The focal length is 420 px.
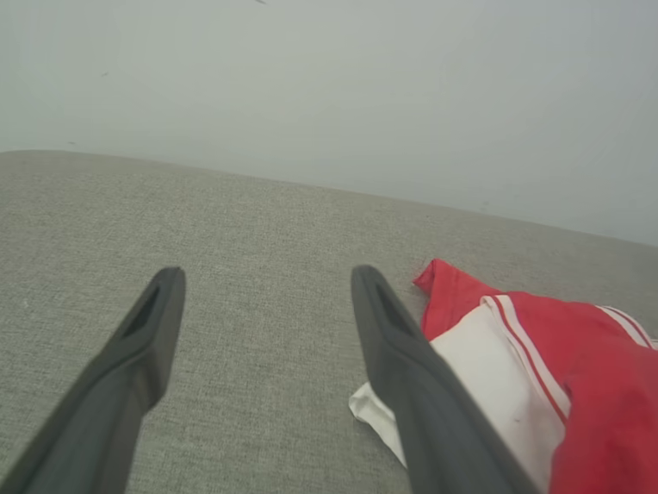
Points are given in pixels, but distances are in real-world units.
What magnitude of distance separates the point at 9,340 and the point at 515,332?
0.963 feet

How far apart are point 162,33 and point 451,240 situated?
44.4cm

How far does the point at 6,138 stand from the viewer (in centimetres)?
59.4

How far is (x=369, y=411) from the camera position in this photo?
22.0 centimetres

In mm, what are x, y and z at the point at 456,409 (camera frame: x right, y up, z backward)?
(20, -26, -69)

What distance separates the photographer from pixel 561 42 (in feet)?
1.799

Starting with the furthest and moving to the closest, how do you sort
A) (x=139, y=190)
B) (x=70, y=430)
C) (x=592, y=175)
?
1. (x=592, y=175)
2. (x=139, y=190)
3. (x=70, y=430)

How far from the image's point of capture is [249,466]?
0.621ft

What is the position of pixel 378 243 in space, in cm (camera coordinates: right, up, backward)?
(4.1, 0.3, -36.8)

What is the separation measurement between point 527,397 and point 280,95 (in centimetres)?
47.3

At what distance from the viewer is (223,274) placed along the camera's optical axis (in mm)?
292

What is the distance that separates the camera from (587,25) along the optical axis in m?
0.539

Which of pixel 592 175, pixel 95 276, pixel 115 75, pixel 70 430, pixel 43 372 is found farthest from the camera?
pixel 592 175

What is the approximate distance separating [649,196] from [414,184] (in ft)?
1.136

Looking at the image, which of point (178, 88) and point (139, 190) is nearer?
point (139, 190)

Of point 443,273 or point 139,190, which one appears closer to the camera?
point 443,273

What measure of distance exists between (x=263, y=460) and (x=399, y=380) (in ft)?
0.470

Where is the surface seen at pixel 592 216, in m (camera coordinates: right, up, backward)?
(0.396, 0.046, -0.677)

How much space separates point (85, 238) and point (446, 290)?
0.860ft

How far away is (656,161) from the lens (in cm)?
63.2

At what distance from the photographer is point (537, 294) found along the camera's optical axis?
1.142 feet

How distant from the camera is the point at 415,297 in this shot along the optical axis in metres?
0.310
